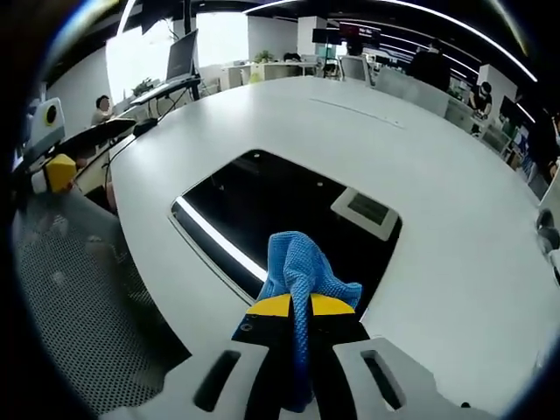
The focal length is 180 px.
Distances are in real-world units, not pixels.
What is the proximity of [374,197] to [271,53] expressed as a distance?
5.012 meters

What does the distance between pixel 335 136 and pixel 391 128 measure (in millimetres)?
193

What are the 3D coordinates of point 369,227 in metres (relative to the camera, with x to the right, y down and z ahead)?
(0.076, 0.015, 0.168)

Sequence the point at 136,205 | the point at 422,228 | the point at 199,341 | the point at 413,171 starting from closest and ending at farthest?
the point at 199,341, the point at 422,228, the point at 136,205, the point at 413,171

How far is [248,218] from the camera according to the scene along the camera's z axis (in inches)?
7.01

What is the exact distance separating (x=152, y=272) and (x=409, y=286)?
0.243 meters

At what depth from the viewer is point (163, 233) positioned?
0.169 m

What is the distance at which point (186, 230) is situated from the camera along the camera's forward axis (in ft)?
0.551

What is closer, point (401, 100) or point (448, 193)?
point (448, 193)

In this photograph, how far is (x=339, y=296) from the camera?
11.0 centimetres

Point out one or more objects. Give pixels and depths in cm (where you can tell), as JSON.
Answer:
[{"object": "mesh chair", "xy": [79, 289]}, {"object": "cloth", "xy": [302, 267], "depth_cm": 11.9}, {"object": "mirror", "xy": [262, 206]}]

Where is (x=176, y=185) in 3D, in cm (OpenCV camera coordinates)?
(-16.2, -3.9, 22.2)

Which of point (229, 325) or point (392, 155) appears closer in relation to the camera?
point (229, 325)

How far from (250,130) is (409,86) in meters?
1.006

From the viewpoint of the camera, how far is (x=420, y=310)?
11.5cm

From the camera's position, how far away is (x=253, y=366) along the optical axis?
0.044m

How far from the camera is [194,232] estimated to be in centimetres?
16.7

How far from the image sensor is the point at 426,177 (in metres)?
0.242
